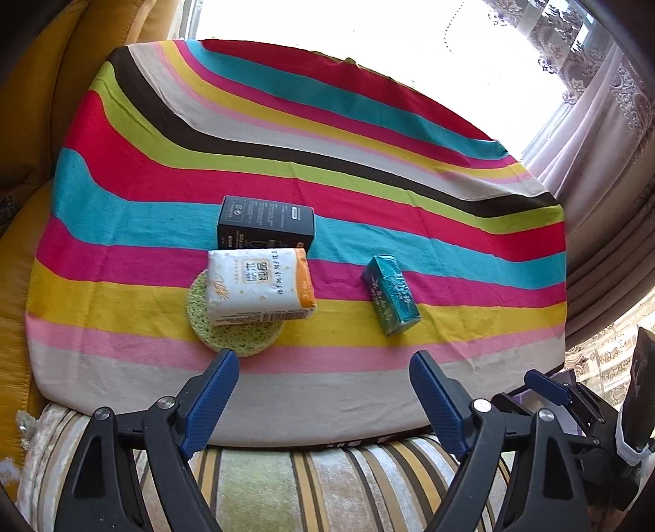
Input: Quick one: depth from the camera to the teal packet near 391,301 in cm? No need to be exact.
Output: 21 centimetres
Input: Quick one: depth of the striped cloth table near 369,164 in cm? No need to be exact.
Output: 40 centimetres
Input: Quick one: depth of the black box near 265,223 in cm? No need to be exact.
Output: 20 centimetres
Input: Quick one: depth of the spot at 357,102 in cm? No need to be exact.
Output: 44 centimetres
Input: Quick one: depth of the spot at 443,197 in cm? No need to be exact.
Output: 43 centimetres
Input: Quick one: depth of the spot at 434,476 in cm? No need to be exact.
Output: 14 centimetres
